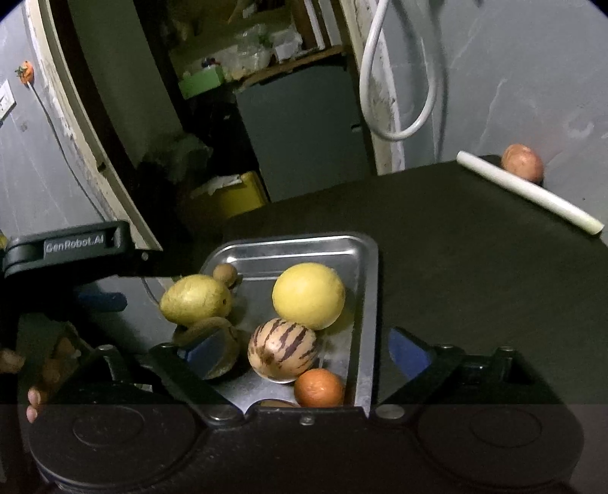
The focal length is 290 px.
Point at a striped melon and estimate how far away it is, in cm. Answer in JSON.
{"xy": [284, 349], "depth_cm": 18.9}
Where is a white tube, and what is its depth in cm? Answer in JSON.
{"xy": [507, 181], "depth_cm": 30.8}
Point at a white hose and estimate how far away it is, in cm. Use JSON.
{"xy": [425, 31], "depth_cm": 41.2}
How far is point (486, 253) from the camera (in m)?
0.256
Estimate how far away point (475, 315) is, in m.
0.212
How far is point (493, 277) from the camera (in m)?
0.233
